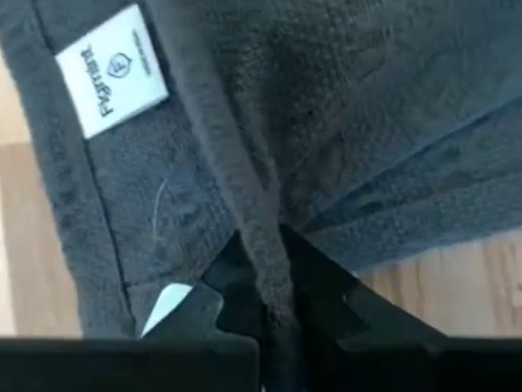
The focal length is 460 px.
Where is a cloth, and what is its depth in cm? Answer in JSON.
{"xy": [418, 67], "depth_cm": 11.0}
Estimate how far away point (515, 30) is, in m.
0.106
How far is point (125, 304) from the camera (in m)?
0.126
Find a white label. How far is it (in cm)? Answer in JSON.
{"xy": [106, 62], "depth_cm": 13.0}
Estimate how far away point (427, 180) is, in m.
0.109
